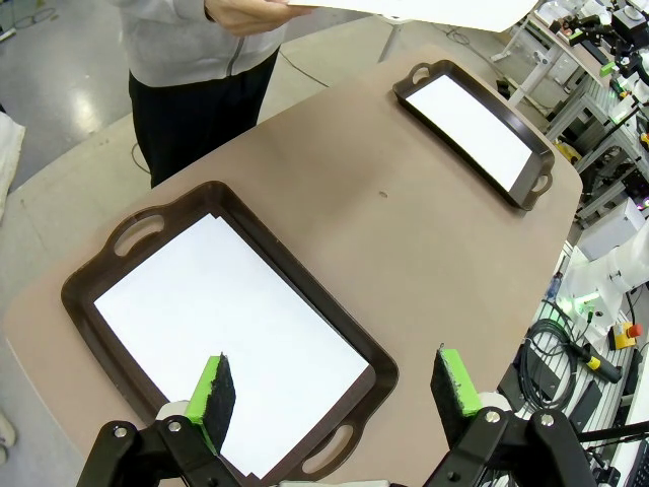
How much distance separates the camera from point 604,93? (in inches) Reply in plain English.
From the lens, point 604,93 is about 68 in away.

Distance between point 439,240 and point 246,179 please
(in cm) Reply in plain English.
The Euclidean distance from point 439,240 to point 246,179 measures 34 cm.

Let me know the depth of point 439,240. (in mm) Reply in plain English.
The camera is separated from point 439,240 by 607 mm.

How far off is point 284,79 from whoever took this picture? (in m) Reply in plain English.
Point 284,79 has a depth from the camera of 2.05 m.

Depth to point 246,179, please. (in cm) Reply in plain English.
The distance from the camera to point 246,179 is 56 cm.

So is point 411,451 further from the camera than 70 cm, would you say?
No.

